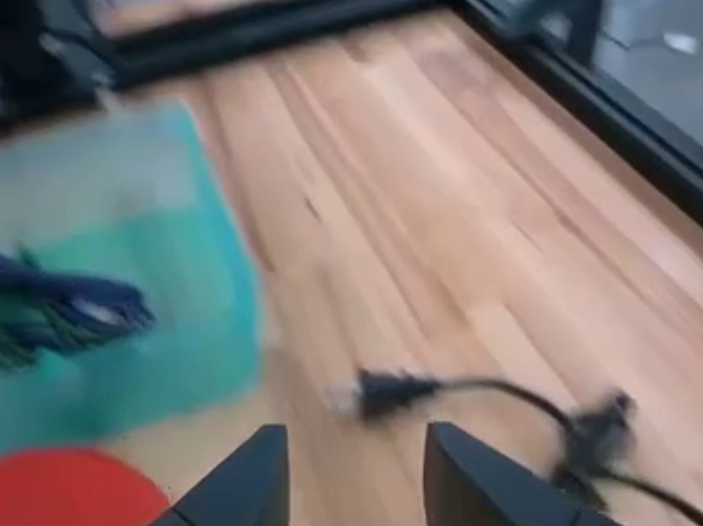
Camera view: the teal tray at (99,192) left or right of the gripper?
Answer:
Left
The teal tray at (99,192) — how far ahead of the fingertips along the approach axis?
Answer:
35.0cm
